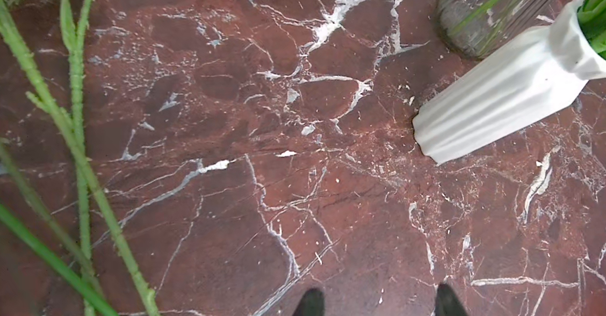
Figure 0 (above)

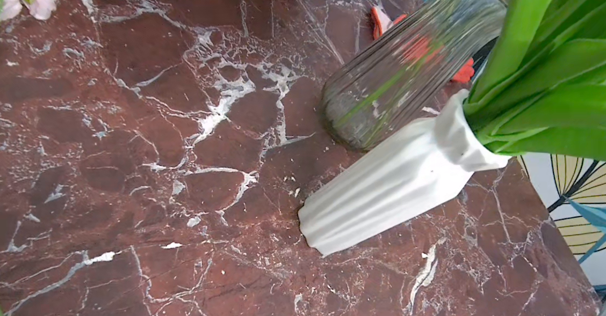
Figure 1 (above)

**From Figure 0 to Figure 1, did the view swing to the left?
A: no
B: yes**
A

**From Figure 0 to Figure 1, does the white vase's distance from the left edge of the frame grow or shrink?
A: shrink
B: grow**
A

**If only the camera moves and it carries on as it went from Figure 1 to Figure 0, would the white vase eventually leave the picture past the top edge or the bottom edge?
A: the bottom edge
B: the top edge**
B

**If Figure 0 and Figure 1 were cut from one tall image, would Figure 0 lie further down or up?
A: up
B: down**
B

